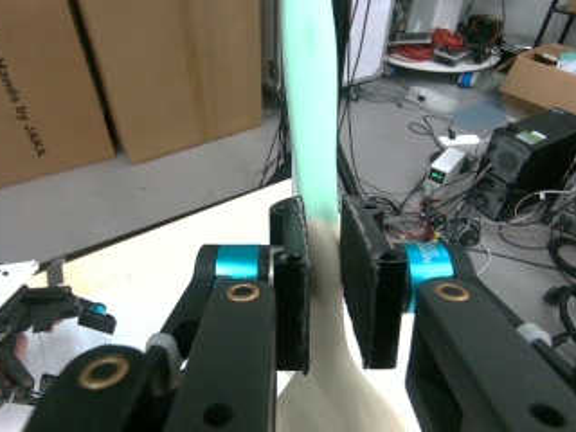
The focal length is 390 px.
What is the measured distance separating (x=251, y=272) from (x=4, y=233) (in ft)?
5.85

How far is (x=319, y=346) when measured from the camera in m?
0.10

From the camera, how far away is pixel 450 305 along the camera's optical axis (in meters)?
0.07

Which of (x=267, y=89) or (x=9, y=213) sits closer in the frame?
(x=9, y=213)

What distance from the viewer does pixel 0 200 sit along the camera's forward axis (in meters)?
1.63

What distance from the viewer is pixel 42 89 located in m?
1.55

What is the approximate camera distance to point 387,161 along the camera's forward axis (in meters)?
1.90

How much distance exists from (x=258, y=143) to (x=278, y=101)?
1.393 feet

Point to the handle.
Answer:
(310, 108)

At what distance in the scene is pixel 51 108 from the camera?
1.61 meters

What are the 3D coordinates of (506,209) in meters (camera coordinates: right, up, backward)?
(0.870, 0.025, -1.564)

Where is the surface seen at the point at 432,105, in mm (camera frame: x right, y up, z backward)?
(859, 657, -2327)

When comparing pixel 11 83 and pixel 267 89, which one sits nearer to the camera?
pixel 11 83

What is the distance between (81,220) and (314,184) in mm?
1659

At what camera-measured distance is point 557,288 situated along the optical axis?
50.41 inches

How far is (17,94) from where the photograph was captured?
1.52m

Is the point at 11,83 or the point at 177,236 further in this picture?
the point at 11,83

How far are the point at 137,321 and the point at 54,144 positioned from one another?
5.044 feet
